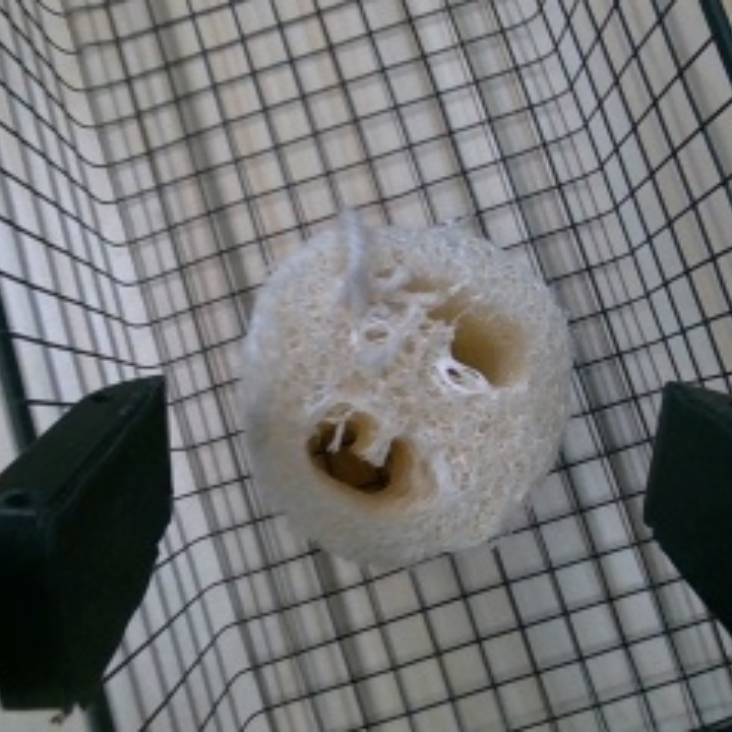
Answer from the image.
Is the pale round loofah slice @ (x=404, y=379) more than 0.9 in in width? Yes
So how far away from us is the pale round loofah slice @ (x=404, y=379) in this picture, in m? ~0.115 m
